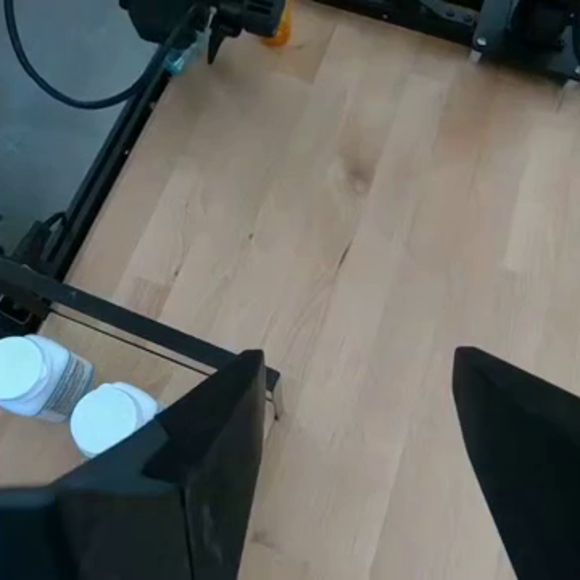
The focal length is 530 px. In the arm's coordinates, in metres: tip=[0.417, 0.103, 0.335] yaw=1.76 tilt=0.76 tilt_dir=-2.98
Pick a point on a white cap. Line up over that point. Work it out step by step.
White cap: pixel (10, 369)
Going straight down, the gripper lands at: (312, 474)
Gap right in the image ~ -0.189 m
Gap up in the image ~ 0.051 m
Image right, in the arm's axes = (cos(yaw), sin(yaw)) = (cos(1.76), sin(1.76)) = (-0.188, 0.982)
Image up, in the arm's axes = (-sin(yaw), cos(yaw)) = (-0.982, -0.188)
Move = gap right * image right + gap up * image up = -0.189 * (-0.188, 0.982) + 0.051 * (-0.982, -0.188) = (-0.015, -0.195) m
Target = tip + move = (0.417, 0.103) + (-0.015, -0.195) = (0.402, -0.092) m
Length of the move = sqrt((-0.015)**2 + (-0.195)**2) = 0.196 m
Already lined up (within 0.02 m)? 0.196 >= 0.02, so no
